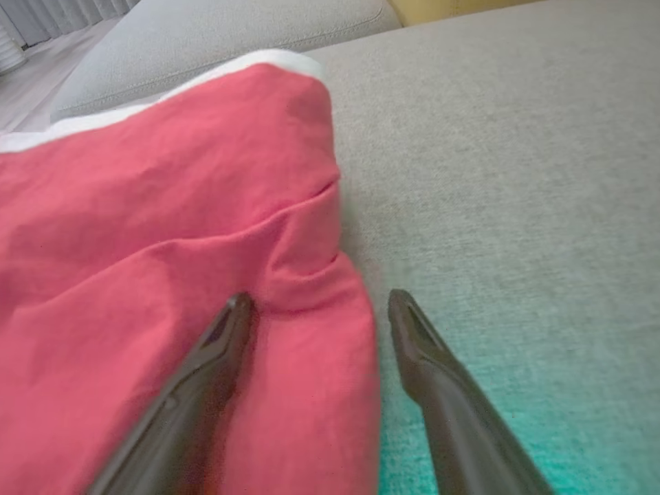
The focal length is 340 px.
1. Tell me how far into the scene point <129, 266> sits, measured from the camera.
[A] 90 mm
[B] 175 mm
A
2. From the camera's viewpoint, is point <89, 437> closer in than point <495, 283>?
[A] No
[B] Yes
B
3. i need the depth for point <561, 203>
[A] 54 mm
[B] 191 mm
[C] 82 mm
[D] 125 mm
D
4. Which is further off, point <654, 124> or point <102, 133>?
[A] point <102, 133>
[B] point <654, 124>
B
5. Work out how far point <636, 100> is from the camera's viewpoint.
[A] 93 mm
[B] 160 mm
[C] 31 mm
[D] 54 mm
B
